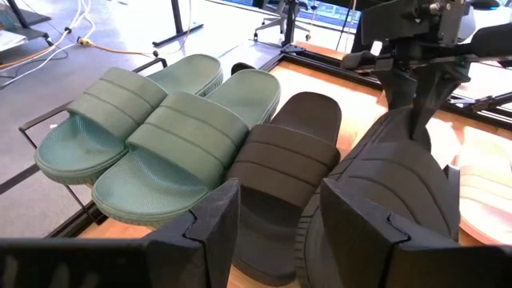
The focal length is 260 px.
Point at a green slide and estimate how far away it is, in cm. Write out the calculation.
Pixel: (186, 143)
Opposite edges: (153, 112), (222, 176)
Size in pixels = sqrt((222 - 153)**2 + (176 - 112)**2) = 94 px
Physical size ~ 8.2 cm
Distance = focal length * physical size / size in pixels = 260 * 8.2 / 94 = 22.7 cm
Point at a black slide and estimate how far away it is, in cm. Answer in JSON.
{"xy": [289, 156], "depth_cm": 20.6}
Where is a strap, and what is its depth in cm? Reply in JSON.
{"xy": [123, 97], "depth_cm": 23.5}
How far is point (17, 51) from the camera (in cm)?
236.1
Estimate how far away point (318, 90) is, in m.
0.68
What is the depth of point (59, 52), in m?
2.38
